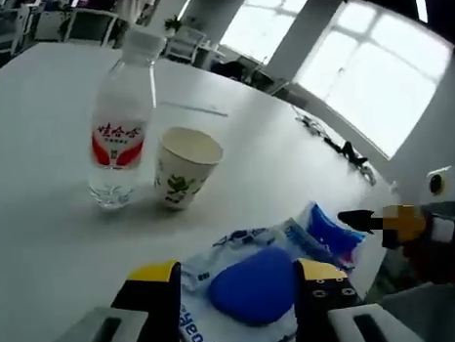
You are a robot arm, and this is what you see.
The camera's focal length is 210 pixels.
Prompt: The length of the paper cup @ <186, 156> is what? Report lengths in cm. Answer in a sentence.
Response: In real life, the paper cup @ <186, 156> is about 9.2 cm long.

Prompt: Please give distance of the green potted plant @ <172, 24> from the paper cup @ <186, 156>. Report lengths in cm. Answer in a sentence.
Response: The green potted plant @ <172, 24> and the paper cup @ <186, 156> are 357.3 cm apart.

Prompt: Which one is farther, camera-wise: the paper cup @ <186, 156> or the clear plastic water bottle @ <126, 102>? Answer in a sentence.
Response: Measured from the camera, the farther of the paper cup @ <186, 156> and the clear plastic water bottle @ <126, 102> is the paper cup.

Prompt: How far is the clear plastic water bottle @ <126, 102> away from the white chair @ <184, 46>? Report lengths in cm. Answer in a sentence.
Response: From the clear plastic water bottle @ <126, 102> to the white chair @ <184, 46> it is 322.3 cm.

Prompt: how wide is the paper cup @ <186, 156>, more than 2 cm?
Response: Yes.

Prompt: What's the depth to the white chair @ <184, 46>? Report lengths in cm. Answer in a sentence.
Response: The white chair @ <184, 46> is at a depth of 264.8 cm.

